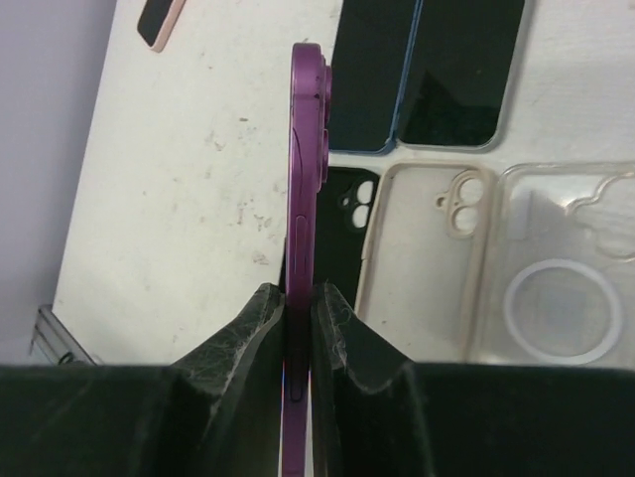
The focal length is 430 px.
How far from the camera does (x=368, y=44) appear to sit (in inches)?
12.50

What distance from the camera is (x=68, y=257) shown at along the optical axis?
67.5 cm

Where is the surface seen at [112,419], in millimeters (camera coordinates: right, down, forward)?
(-15, 13, 30)

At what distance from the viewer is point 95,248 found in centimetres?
61.1

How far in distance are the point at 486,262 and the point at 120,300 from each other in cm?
46.3

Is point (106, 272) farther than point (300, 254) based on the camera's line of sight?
Yes

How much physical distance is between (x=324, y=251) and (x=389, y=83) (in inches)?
5.08

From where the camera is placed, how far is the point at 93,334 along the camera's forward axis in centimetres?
58.8

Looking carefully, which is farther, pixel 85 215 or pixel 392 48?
pixel 85 215

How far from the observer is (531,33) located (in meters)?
0.250

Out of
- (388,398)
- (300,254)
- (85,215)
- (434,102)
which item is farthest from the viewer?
(85,215)

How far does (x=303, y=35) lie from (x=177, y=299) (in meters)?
0.292

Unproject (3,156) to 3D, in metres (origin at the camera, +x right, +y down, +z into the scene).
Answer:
(-0.477, -0.124, 0.634)

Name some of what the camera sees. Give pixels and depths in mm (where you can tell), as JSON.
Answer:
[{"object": "purple phone", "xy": [303, 199], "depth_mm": 118}, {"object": "clear case", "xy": [582, 268]}]

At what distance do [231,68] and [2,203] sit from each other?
46.6 cm

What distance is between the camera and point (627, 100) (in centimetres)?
21.7

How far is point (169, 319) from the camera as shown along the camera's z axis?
0.466 m

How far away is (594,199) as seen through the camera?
0.727 ft
